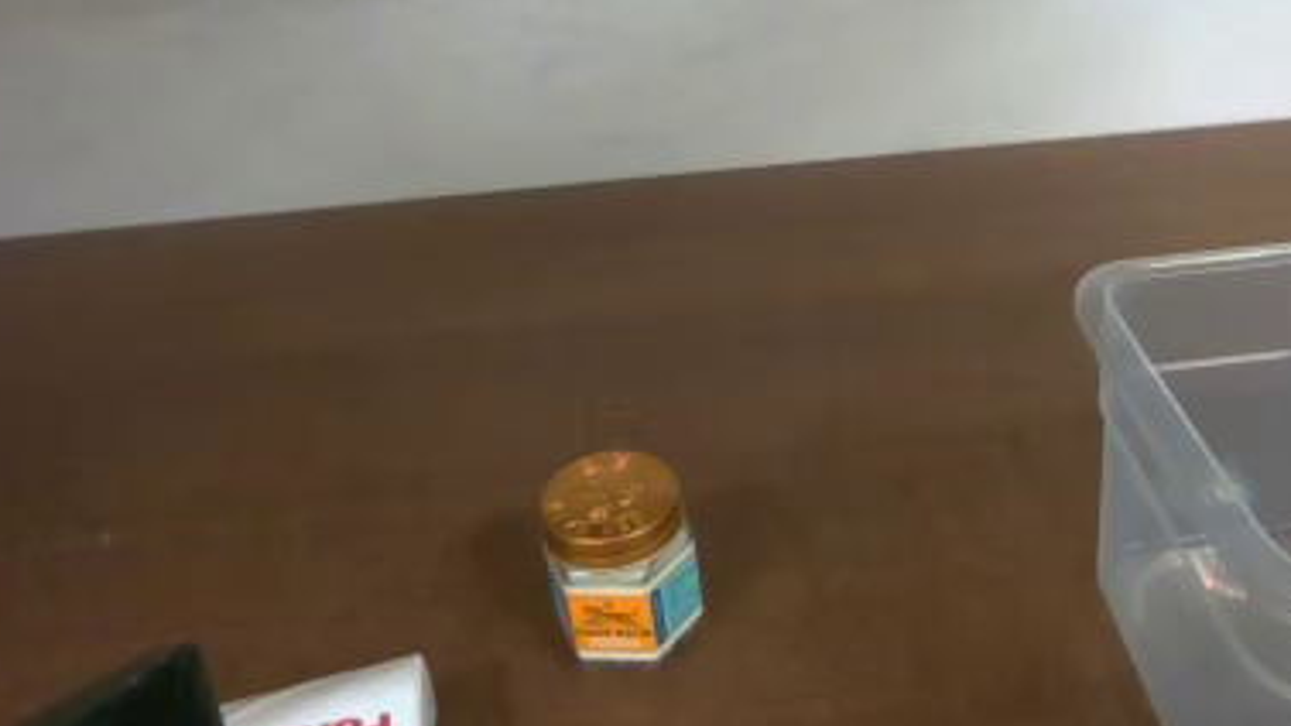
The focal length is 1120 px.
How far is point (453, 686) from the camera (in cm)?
31.5
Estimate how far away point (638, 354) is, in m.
0.462
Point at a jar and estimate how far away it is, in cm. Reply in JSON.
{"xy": [611, 501], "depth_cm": 29.9}
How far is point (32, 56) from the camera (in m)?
0.570
